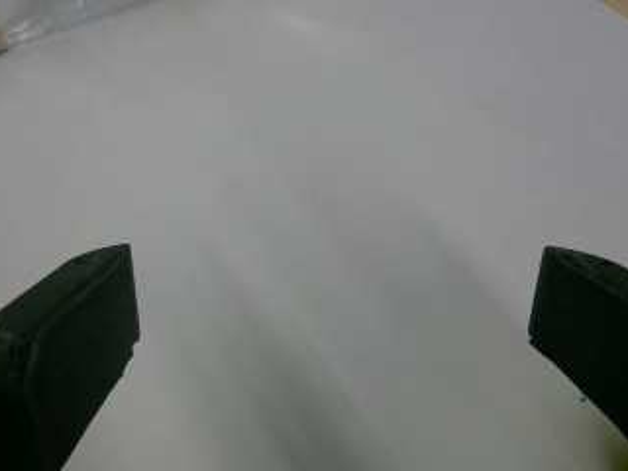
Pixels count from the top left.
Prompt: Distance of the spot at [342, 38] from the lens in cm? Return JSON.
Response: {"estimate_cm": 24.7}

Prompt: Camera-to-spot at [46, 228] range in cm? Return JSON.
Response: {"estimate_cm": 17.7}

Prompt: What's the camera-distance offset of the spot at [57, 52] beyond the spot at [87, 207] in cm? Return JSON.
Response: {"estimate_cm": 4.3}

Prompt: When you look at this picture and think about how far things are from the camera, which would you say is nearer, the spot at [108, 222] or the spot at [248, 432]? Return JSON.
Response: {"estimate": "spot at [248, 432]"}

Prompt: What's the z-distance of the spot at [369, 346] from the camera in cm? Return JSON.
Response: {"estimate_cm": 16.5}

